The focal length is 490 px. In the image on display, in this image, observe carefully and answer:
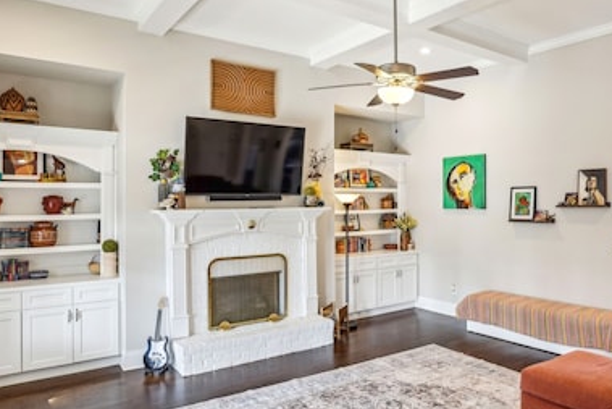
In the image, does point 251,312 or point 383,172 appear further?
point 383,172

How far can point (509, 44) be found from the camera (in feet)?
17.3

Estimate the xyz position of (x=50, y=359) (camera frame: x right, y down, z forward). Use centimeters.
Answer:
(-225, 139, 465)

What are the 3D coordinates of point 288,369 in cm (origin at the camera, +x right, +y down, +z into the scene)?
(-15, 157, 471)

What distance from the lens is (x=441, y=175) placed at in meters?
6.67

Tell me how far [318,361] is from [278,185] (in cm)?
195

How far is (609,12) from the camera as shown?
4.33m

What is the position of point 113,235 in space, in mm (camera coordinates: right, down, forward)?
(-1880, 310, 5135)

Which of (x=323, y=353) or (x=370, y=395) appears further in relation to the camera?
(x=323, y=353)

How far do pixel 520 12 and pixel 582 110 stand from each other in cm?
134

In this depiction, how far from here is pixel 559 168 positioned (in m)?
5.21

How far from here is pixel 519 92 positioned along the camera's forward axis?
221 inches

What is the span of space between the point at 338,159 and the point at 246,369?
3046 mm

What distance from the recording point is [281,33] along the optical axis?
5181 mm

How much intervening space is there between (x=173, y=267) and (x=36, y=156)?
1.67m

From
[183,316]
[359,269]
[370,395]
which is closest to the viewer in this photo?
[370,395]

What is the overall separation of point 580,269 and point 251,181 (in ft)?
12.0

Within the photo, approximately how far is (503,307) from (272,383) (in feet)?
8.81

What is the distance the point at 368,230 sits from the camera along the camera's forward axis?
7.19 meters

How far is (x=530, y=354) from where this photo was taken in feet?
15.9

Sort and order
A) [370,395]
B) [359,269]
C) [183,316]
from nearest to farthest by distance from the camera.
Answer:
[370,395] < [183,316] < [359,269]

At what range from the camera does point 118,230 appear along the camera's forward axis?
504 centimetres

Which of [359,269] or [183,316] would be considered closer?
[183,316]
